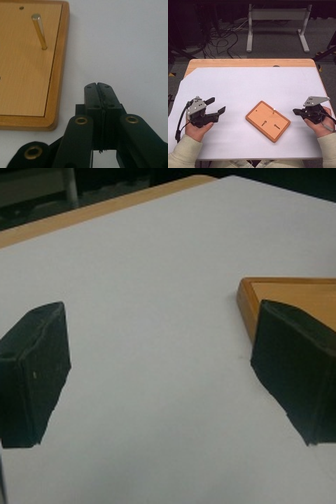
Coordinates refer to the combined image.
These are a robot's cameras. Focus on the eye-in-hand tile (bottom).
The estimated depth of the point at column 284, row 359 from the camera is 92 mm.
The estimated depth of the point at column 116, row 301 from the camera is 296 mm.
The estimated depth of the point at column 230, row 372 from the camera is 242 mm.
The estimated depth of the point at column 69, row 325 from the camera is 266 mm.
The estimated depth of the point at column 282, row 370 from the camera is 94 mm.
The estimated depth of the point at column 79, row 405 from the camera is 208 mm.
